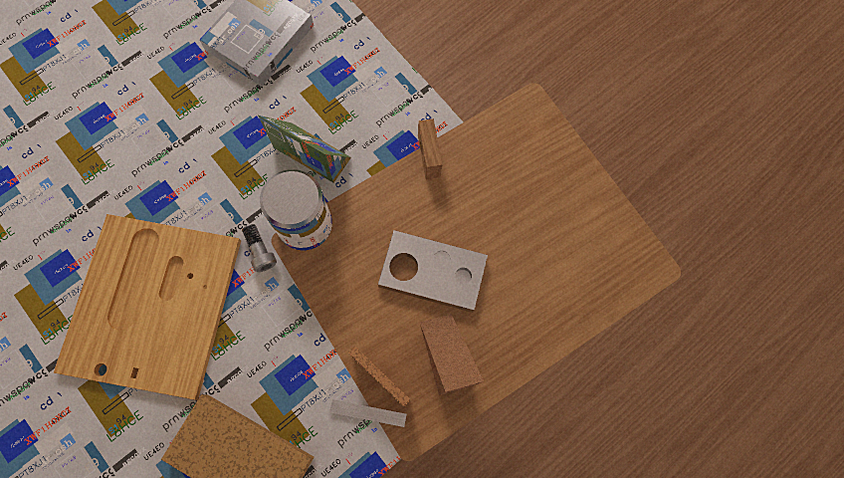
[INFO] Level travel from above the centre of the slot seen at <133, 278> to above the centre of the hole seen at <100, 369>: 119 millimetres
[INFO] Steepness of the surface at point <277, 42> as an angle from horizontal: 0 degrees
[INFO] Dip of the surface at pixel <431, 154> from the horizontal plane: 0 degrees
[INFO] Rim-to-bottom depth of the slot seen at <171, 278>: 8 millimetres
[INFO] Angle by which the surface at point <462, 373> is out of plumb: 36 degrees
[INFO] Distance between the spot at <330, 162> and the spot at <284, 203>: 99 millimetres
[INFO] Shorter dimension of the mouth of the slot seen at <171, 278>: 20 millimetres
